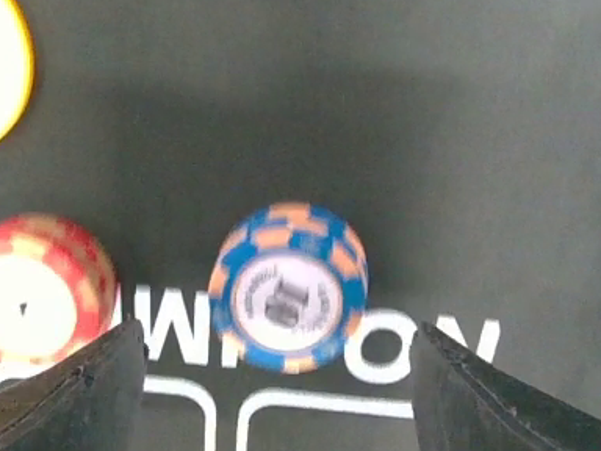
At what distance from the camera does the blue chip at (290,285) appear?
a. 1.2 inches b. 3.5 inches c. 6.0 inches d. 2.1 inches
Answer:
c.
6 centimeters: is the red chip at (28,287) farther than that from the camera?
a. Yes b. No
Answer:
a.
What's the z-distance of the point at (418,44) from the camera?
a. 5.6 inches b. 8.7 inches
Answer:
a.
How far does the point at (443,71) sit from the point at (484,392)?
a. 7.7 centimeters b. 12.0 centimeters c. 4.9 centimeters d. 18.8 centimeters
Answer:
a.
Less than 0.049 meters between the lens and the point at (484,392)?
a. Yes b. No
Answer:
b.
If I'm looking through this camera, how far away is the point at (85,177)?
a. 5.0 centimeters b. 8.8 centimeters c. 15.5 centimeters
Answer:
c.
